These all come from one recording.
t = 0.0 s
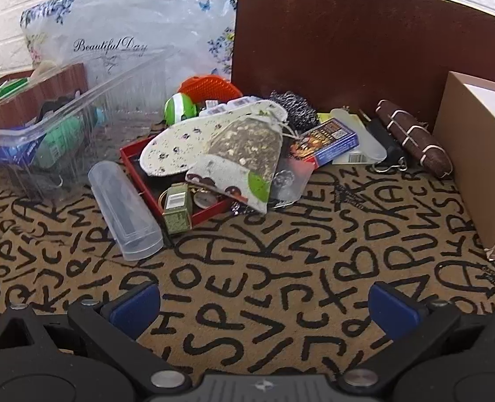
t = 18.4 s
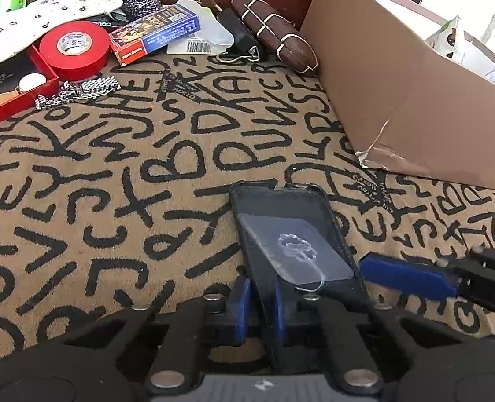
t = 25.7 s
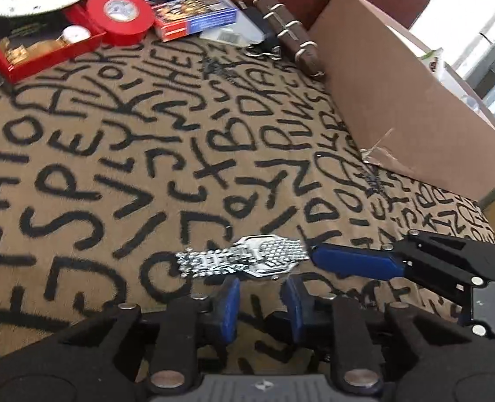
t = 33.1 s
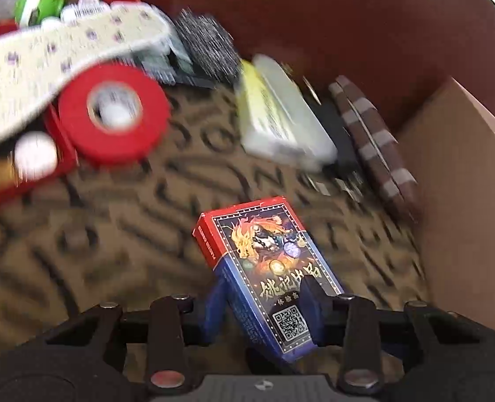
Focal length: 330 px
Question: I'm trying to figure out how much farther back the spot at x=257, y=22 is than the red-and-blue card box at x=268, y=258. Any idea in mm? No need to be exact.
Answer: about 135 mm

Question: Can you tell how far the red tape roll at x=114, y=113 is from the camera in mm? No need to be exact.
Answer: about 185 mm

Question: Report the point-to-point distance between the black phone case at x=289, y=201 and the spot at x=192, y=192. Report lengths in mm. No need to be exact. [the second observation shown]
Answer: about 61 mm

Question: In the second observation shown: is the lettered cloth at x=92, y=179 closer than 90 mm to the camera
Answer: no

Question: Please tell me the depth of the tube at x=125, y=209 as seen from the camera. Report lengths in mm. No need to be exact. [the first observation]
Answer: about 312 mm

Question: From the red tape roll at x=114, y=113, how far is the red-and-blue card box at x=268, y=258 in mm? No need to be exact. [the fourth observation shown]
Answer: about 127 mm

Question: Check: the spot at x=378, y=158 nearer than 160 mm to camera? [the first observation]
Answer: no

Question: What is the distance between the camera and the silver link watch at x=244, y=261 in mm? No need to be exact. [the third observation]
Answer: about 179 mm

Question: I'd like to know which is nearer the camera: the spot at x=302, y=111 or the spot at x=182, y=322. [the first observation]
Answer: the spot at x=182, y=322

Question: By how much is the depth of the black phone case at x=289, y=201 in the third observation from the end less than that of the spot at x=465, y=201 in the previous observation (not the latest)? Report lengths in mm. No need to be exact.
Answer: 209 mm

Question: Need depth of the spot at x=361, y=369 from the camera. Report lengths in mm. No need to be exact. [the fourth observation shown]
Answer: about 61 mm

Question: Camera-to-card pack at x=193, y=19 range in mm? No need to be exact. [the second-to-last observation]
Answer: about 294 mm

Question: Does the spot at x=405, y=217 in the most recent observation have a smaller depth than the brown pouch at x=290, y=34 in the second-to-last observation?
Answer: yes

